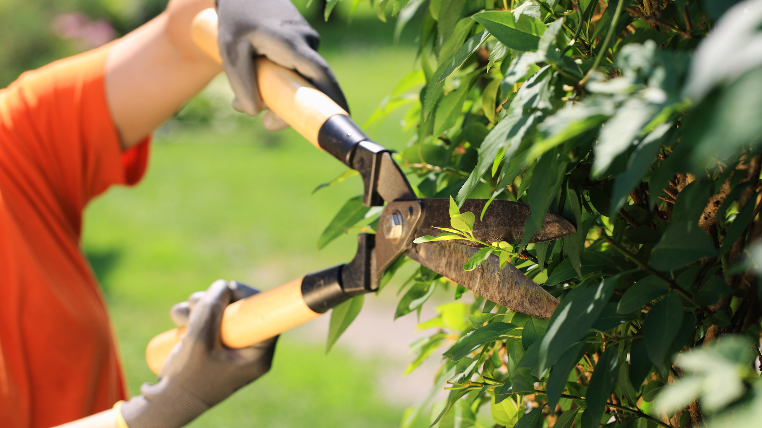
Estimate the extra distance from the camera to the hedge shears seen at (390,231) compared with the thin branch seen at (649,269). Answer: Around 25.0 centimetres.
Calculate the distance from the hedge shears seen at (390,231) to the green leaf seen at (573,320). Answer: Around 34.3 centimetres.
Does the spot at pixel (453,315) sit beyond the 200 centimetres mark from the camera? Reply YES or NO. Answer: NO.
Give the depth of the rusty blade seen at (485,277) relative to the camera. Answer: Around 82.0 centimetres.
